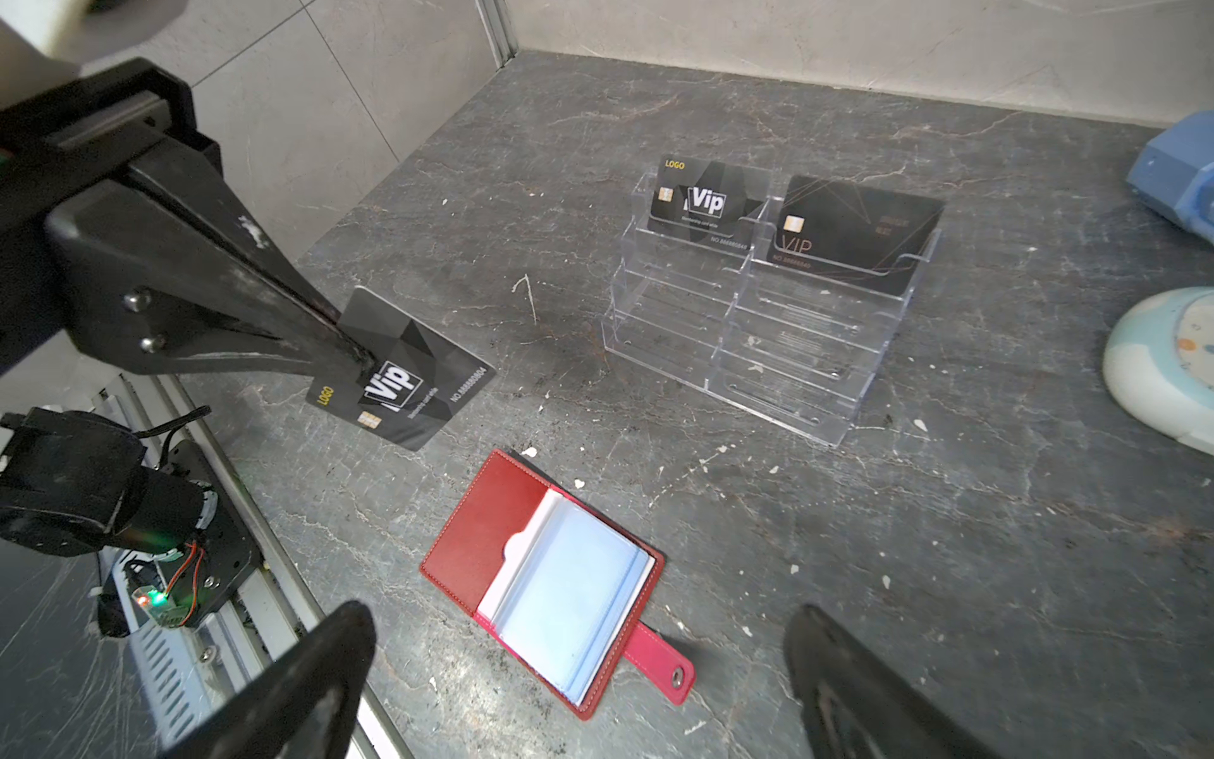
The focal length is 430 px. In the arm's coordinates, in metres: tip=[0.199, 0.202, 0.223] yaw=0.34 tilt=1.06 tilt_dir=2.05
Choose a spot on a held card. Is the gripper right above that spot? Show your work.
Held card: at (421, 388)
Going straight down, the gripper lands at: (656, 652)
Error right in the picture ≈ -0.071 m
Error up in the picture ≈ 0.082 m
Picture right, in the arm's axes = (cos(yaw), sin(yaw)) = (cos(0.34), sin(0.34)) = (0.943, 0.333)
Picture up, in the arm's axes = (-sin(yaw), cos(yaw)) = (-0.333, 0.943)
Move = error right * picture right + error up * picture up = -0.071 * (0.943, 0.333) + 0.082 * (-0.333, 0.943) = (-0.094, 0.054) m
Goal = tip + move = (0.199, 0.202) + (-0.094, 0.054) = (0.105, 0.256) m
Distance to move = sqrt((-0.094)^2 + 0.054^2) = 0.108 m
Lined up (within 0.02 m)? 0.108 >= 0.02, so no
